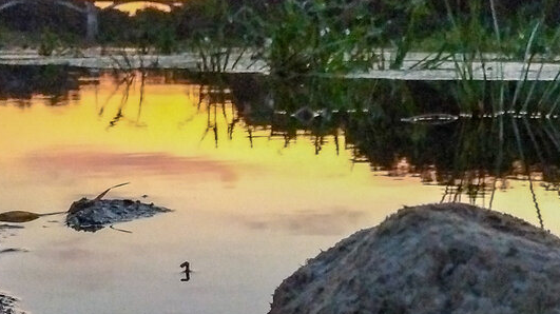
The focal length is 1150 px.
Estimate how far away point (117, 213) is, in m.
4.04
